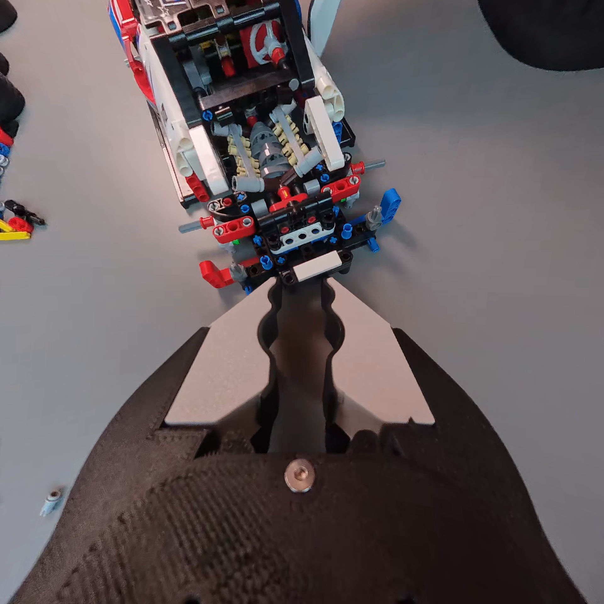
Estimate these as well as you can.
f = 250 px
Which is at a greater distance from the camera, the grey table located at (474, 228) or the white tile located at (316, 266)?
The grey table, it's more distant.
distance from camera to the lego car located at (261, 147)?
Roughly 14 cm from the viewpoint.
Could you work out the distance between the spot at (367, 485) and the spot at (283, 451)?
Around 10 cm, point to point.
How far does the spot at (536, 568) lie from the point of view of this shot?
Roughly 4 cm from the viewpoint.
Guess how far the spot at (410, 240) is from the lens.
That's 16 cm.
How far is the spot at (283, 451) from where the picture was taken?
13 cm or so.
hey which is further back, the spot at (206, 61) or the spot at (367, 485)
The spot at (206, 61) is farther.
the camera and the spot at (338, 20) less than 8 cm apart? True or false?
false
